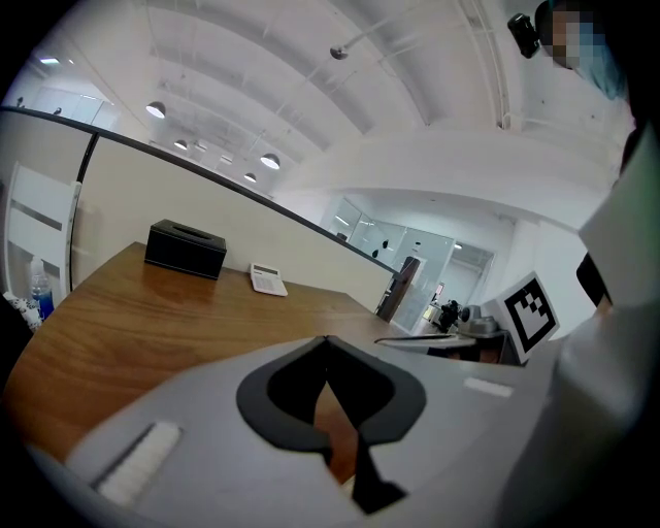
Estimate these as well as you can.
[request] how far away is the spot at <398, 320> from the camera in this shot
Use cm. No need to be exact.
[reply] 358
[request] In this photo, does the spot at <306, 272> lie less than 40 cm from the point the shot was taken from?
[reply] no
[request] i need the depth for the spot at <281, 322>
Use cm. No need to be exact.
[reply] 37
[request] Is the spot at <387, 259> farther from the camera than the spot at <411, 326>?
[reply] yes
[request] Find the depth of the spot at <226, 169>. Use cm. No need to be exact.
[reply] 437
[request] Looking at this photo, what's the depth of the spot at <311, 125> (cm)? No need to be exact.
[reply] 315
